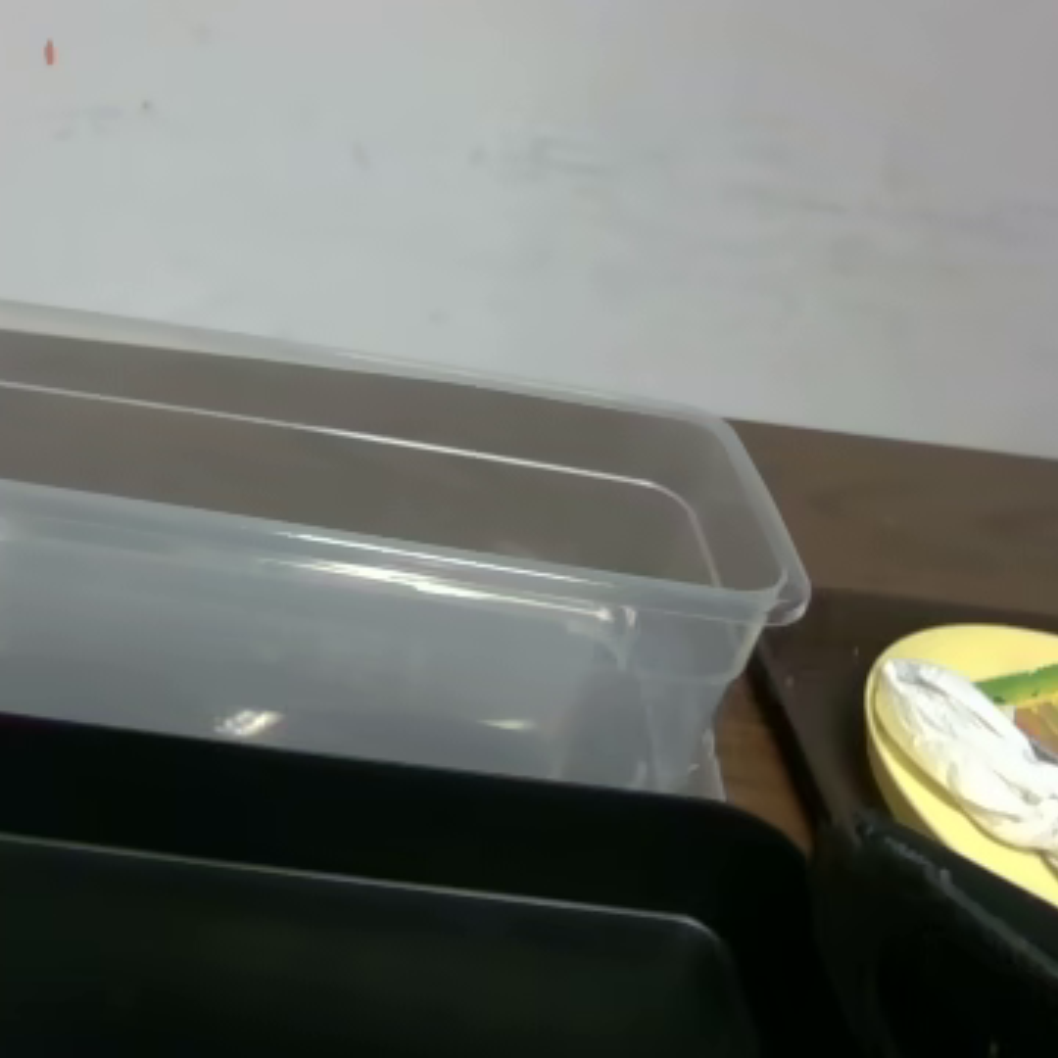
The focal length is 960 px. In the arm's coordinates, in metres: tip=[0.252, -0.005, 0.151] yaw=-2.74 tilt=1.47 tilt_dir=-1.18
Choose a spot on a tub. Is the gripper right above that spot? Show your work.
Tub: pixel (265, 559)
Going straight down, the gripper lands: below the image
Error right in the image: about -0.023 m
Error up in the image: about 0.153 m
Image right, in the arm's axes = (cos(yaw), sin(yaw)) = (cos(-2.74), sin(-2.74)) = (-0.920, -0.391)
Image up, in the arm's axes = (-sin(yaw), cos(yaw)) = (0.391, -0.920)
Move = error right * image right + error up * image up = -0.023 * (-0.920, -0.391) + 0.153 * (0.391, -0.920) = (0.081, -0.132) m
New position = tip + move = (0.252, -0.005) + (0.081, -0.132) = (0.333, -0.137) m
Length of the move = sqrt(0.081^2 + (-0.132)^2) = 0.155 m
Lined up (within 0.02 m)? 0.155 >= 0.02, so no
